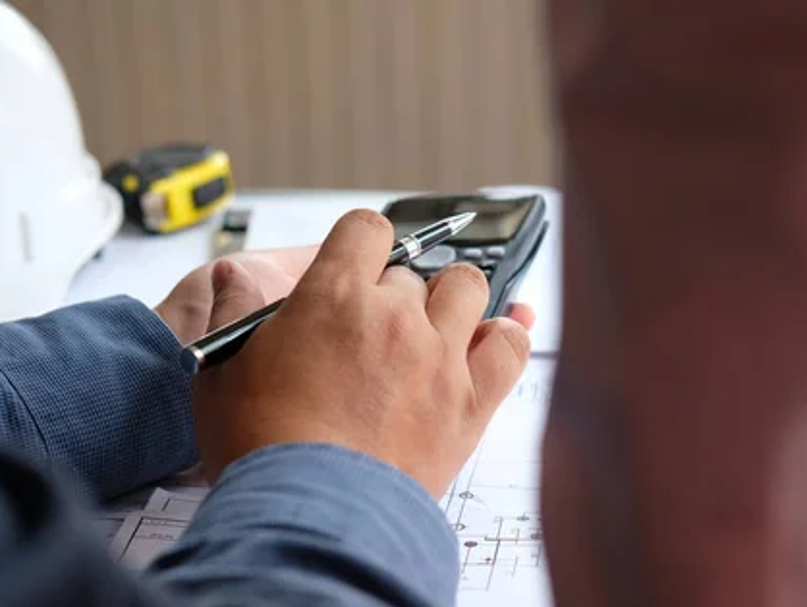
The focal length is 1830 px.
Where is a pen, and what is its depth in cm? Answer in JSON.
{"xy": [253, 321], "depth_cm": 76.1}
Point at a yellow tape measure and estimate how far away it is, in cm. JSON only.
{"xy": [172, 186], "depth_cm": 113.4}
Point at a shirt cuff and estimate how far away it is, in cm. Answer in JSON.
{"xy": [334, 513], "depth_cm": 60.3}
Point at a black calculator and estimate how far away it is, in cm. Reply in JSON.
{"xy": [477, 240], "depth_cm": 95.9}
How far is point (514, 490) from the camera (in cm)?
81.7
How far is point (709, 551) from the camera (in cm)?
46.7
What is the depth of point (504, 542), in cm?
77.8
